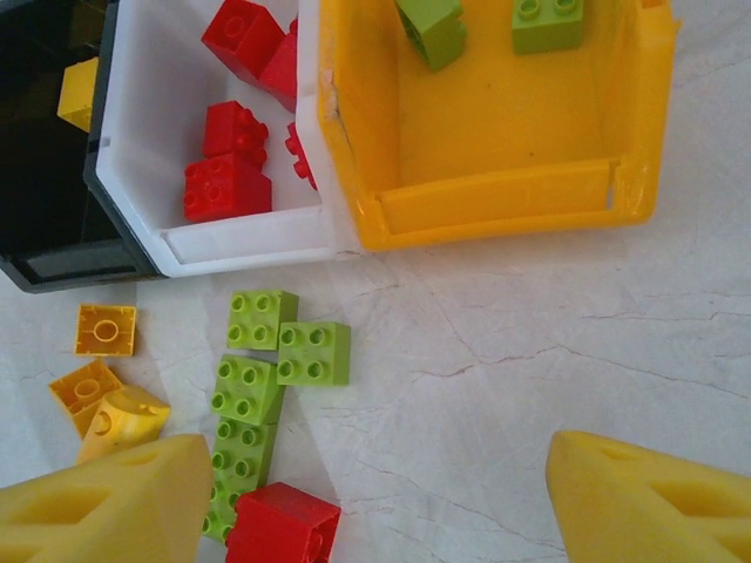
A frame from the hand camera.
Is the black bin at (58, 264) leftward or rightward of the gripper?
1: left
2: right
1
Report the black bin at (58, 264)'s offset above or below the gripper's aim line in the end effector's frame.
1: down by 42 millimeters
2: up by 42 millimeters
1
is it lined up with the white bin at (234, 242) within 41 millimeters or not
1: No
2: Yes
1
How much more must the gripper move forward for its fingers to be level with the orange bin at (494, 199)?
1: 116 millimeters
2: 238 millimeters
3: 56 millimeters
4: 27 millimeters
1
